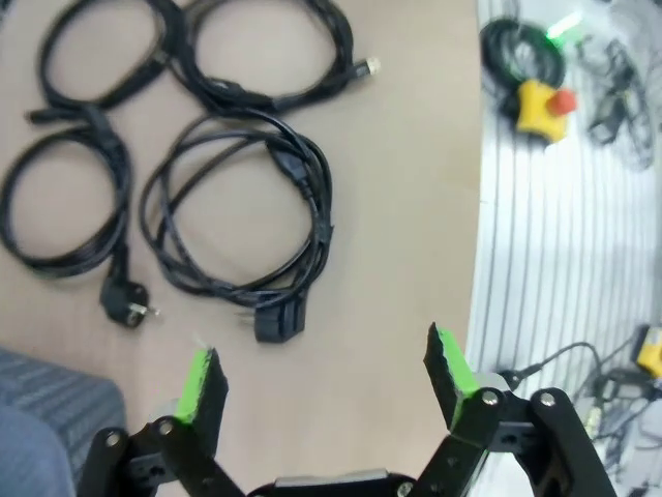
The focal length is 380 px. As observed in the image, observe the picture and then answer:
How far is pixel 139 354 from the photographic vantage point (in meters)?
0.288

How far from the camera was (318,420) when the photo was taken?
1.009 feet

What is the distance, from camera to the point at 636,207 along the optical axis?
54.9 cm

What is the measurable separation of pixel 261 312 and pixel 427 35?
32.1 cm

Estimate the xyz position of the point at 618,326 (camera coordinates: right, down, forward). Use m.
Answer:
(0.517, 0.132, 0.529)

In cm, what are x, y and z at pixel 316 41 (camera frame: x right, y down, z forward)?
(-1.5, -20.4, 32.3)

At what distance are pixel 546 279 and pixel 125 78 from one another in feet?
1.978

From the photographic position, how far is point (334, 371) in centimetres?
31.2

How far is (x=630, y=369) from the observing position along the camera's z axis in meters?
0.516

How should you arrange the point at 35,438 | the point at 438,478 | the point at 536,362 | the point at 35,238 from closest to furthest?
the point at 438,478, the point at 35,438, the point at 35,238, the point at 536,362

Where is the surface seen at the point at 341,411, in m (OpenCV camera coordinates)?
(0.009, 0.139, 0.311)

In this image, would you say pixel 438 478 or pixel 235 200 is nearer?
pixel 438 478

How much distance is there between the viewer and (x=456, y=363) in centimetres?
12.0

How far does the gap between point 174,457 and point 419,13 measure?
42.9 cm

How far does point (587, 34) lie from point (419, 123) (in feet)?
1.579

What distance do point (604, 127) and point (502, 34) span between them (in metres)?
0.239

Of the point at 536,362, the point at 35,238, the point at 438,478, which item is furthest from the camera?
the point at 536,362

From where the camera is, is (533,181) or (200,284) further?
(533,181)

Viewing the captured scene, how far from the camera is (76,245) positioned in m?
0.283

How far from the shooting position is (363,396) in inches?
12.38

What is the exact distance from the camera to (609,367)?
0.522 meters

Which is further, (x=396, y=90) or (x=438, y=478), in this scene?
(x=396, y=90)

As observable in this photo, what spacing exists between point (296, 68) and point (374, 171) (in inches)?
4.79
